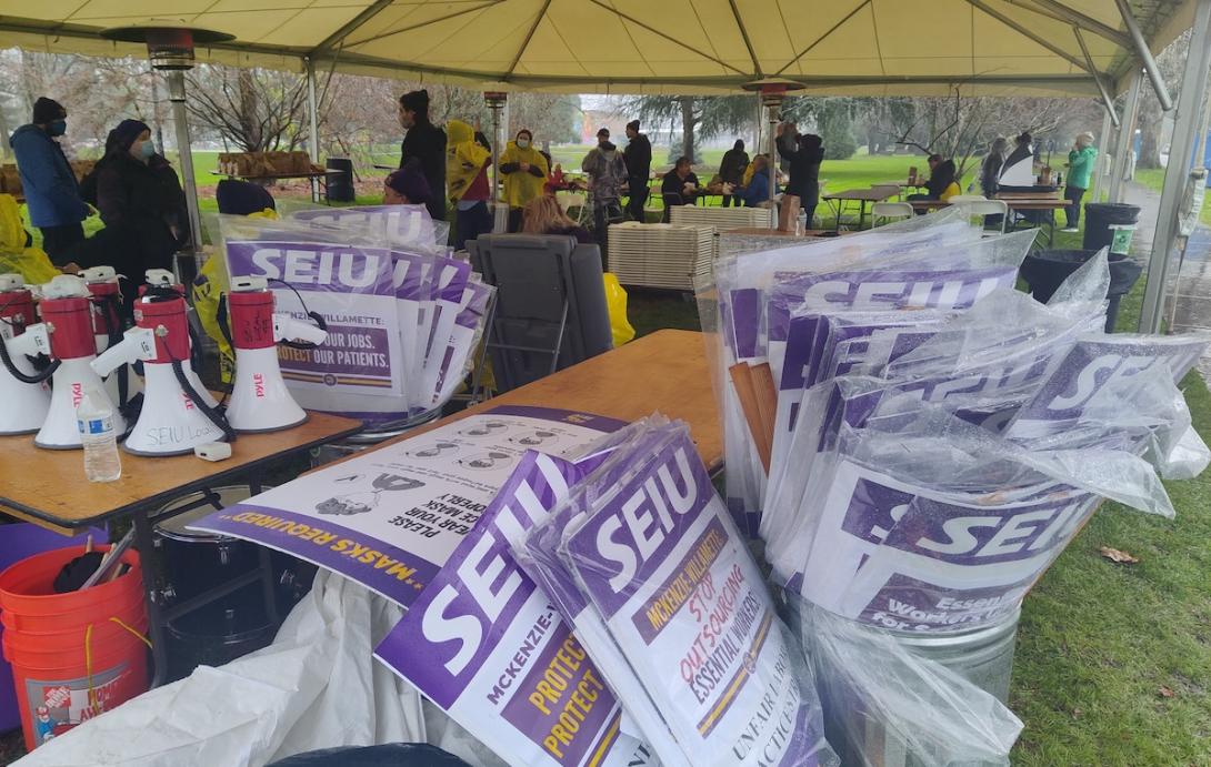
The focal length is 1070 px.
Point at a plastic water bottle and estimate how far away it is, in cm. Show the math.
Position in the image: (98, 437)
Opposite edges: (91, 387), (104, 481)
Size in pixels = sqrt((104 - 91)^2 + (481 - 387)^2) = 95 px
True size: about 21.7 cm
Depth = focal length * true size / size in pixels = 1070 * 21.7 / 95 = 244.4 cm
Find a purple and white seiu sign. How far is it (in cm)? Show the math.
Position in the image: (933, 548)
Opposite edges: (806, 561), (1074, 534)
Size in pixels = sqrt((1074 - 806)^2 + (561 - 534)^2) = 269 px
True size: about 46.6 cm
Depth = focal length * true size / size in pixels = 1070 * 46.6 / 269 = 185.4 cm
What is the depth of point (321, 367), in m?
2.94
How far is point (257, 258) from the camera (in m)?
2.91
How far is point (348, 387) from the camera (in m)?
2.94
